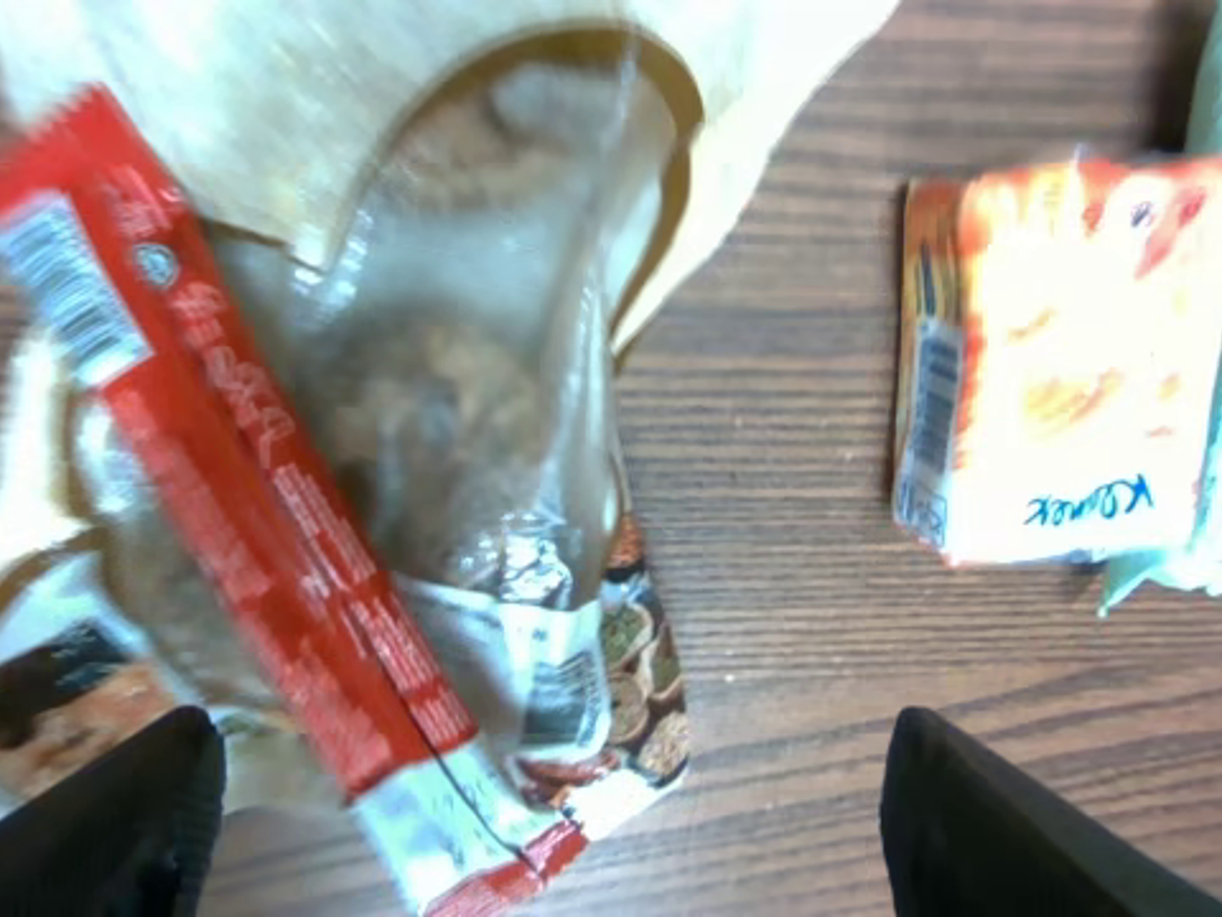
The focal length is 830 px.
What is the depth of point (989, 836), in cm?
6.8
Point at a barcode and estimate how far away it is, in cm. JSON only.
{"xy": [39, 243], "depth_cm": 13.7}
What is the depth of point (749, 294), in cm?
17.0
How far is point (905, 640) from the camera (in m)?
0.20
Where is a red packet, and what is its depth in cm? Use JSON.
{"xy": [90, 227], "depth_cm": 13.6}
